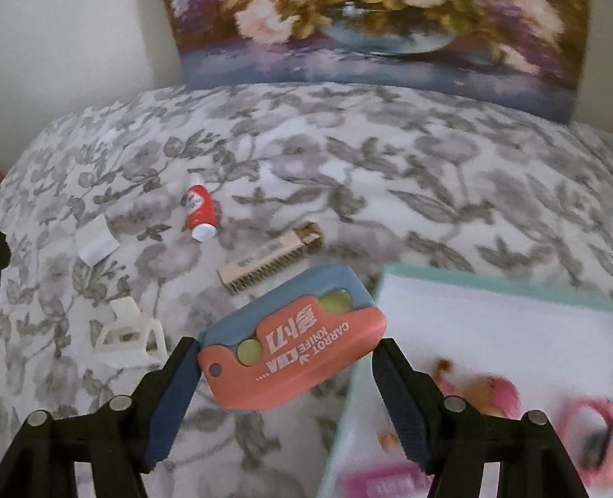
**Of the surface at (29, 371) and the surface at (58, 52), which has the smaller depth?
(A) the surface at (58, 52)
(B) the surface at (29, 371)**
B

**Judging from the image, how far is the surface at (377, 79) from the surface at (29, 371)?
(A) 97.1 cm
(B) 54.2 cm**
B

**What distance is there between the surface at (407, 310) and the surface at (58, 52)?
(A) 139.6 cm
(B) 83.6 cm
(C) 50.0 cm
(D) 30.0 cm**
B

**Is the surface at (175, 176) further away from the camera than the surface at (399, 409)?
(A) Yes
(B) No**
A

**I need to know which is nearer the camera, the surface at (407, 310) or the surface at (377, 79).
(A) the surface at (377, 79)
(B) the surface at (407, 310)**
B

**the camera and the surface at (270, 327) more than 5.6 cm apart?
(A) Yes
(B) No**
A

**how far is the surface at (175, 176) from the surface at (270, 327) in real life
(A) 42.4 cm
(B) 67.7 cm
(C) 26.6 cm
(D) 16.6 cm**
C

